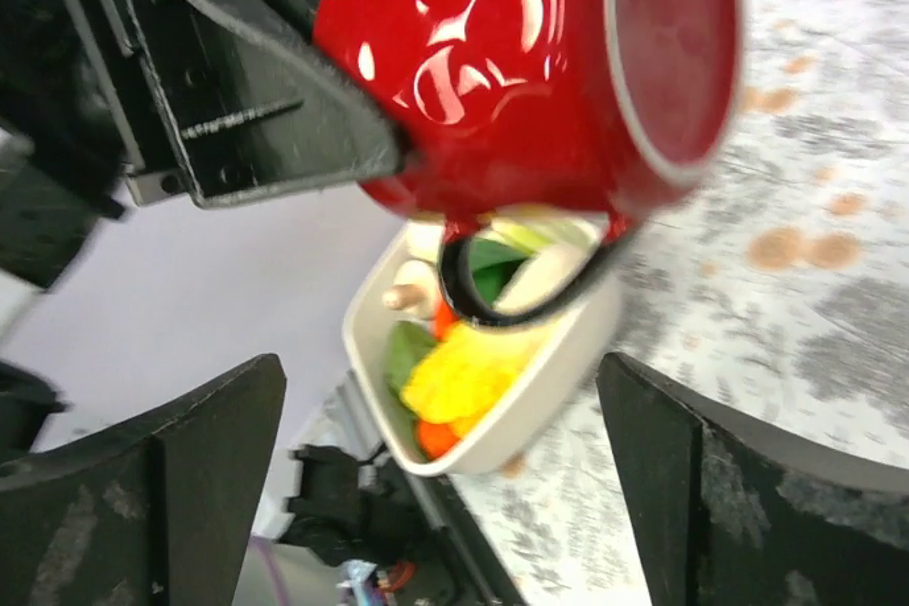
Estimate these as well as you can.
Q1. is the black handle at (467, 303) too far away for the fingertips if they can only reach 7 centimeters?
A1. nope

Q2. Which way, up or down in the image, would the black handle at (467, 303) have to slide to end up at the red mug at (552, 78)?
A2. up

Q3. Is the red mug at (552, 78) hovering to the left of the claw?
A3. nope

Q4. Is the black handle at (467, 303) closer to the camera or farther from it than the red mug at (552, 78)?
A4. farther

